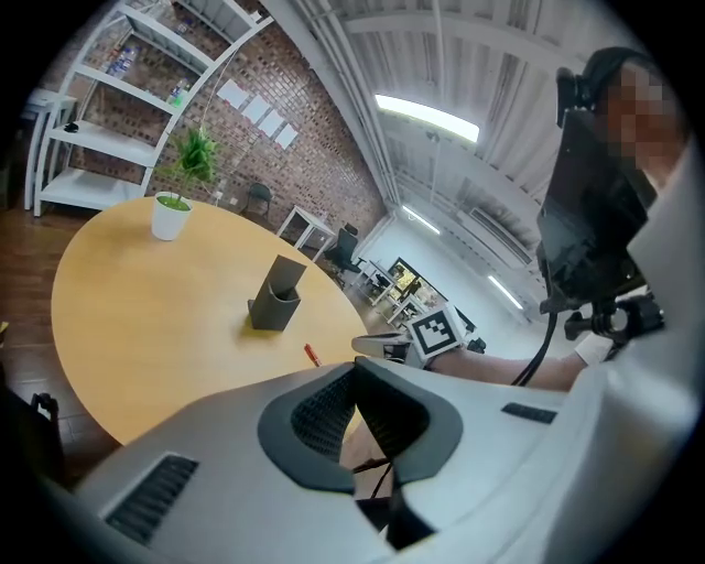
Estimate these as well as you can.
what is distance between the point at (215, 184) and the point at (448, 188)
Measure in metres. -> 3.73
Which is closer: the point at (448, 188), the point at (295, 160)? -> point at (295, 160)
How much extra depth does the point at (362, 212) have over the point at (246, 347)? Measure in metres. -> 4.18
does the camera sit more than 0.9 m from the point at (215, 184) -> yes
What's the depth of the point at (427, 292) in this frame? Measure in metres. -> 4.39
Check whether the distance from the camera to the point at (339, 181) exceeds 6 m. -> no
